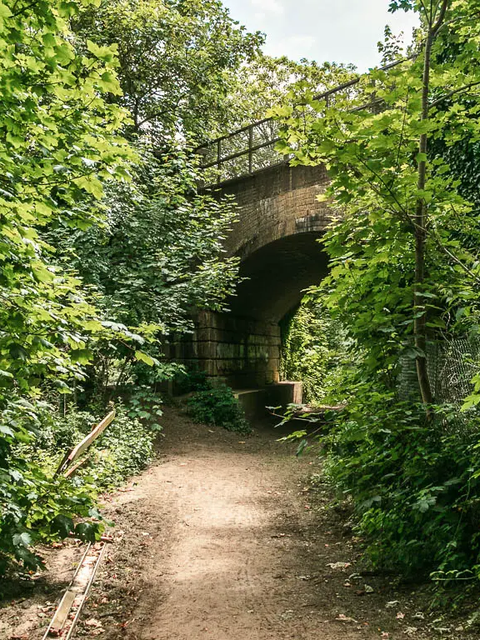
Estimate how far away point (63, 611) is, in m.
3.904
